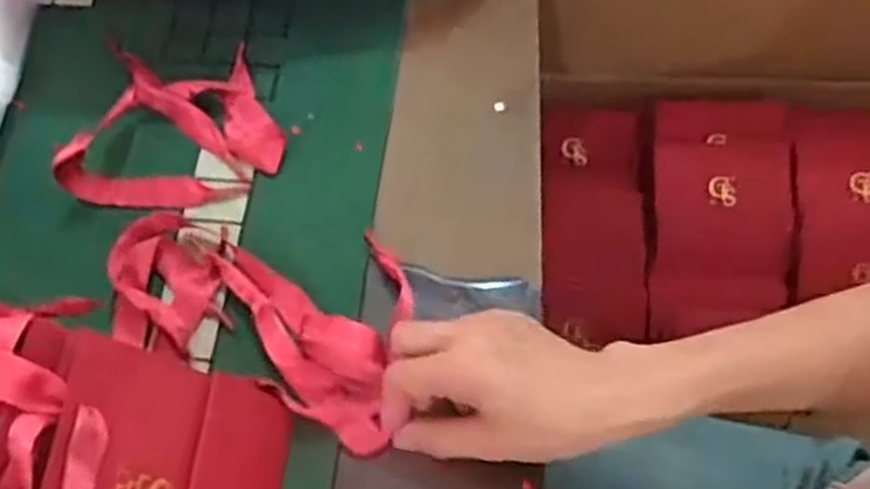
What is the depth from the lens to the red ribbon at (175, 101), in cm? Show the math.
Opposite edges: (55, 153), (285, 151)
Real size across the line of sight ≈ 15.3 cm
Apparent size = √((285 - 55)² + (153 - 151)²) = 230 px
Focal length ≈ 880 px
Depth = focal length · real size / apparent size = 880 · 15.3 / 230 = 58.5 cm
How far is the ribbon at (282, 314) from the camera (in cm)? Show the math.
Opposite edges: (108, 259), (412, 314)
Real size across the line of sight ≈ 18.3 cm
Apparent size = √((412 - 108)² + (314 - 259)²) = 309 px
Depth = focal length · real size / apparent size = 880 · 18.3 / 309 = 52.1 cm
